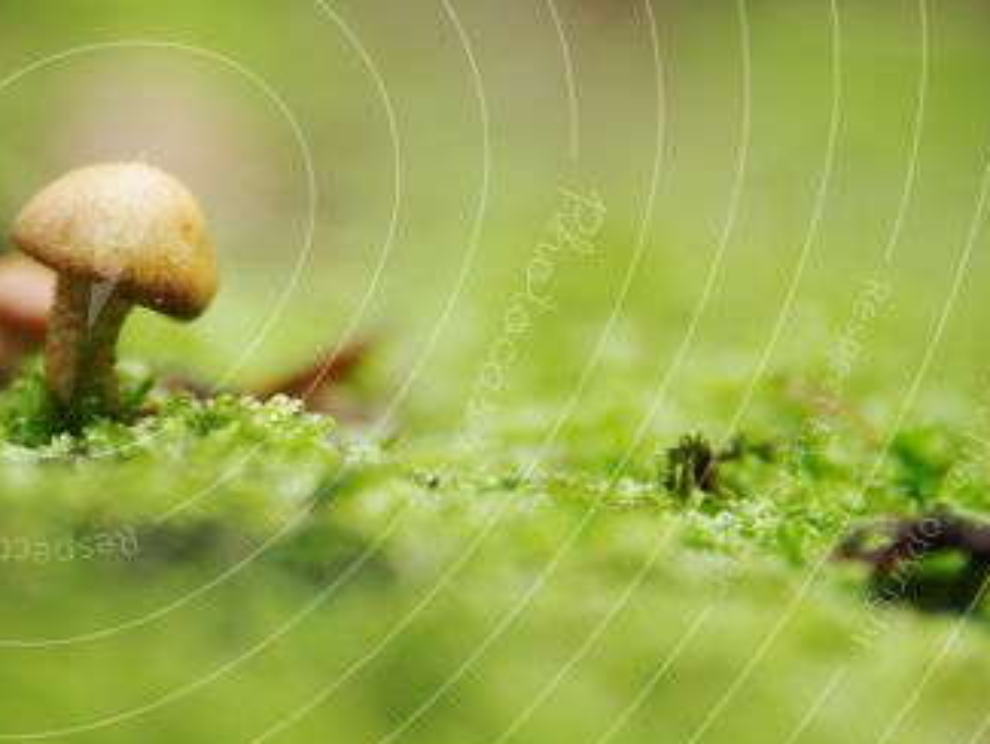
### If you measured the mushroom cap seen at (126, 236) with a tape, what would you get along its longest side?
0.016 m

